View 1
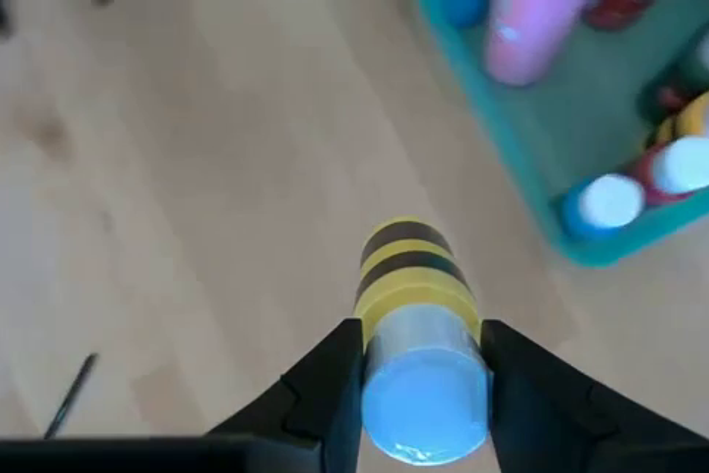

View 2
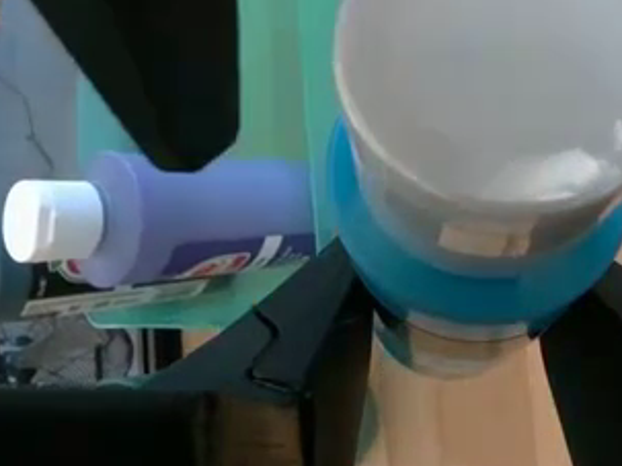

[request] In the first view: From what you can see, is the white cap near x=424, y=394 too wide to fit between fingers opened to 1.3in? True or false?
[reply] False
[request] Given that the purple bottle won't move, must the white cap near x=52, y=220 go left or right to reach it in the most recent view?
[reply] Right
